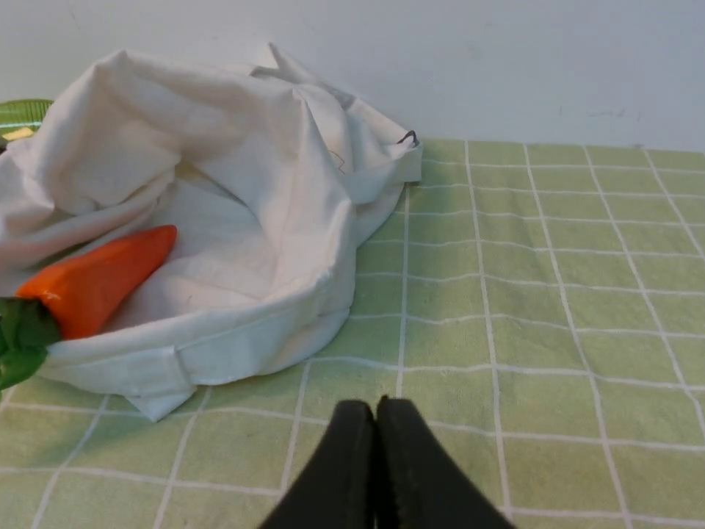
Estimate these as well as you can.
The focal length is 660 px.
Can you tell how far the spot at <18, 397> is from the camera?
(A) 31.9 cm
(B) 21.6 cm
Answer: A
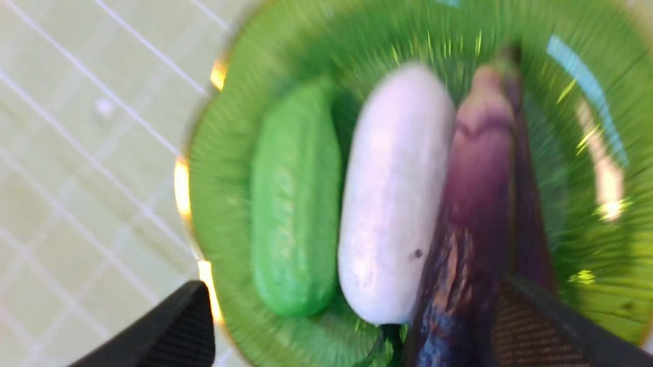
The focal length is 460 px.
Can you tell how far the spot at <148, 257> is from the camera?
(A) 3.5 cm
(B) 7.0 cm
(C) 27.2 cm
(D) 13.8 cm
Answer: C
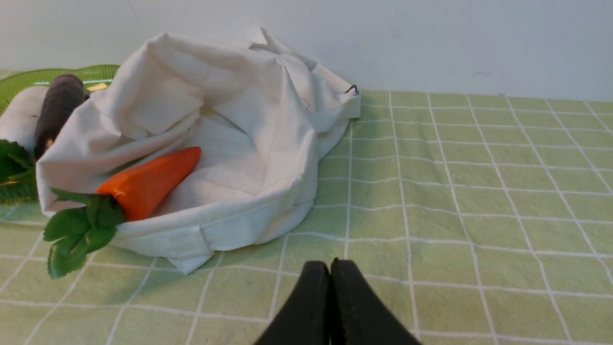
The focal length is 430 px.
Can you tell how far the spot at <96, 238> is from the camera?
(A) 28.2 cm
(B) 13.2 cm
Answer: A
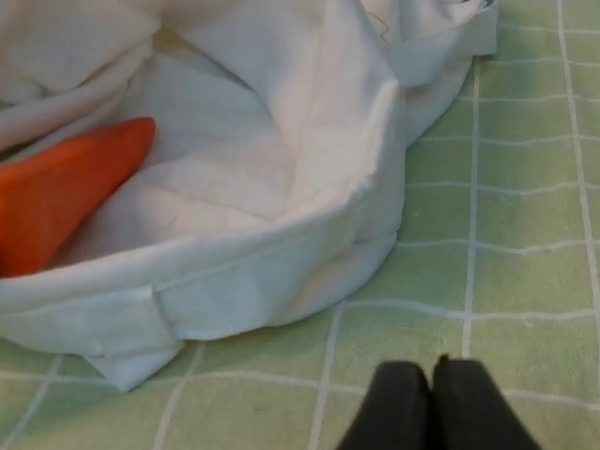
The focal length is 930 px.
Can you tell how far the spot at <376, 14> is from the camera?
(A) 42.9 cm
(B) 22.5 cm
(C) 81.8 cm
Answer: A
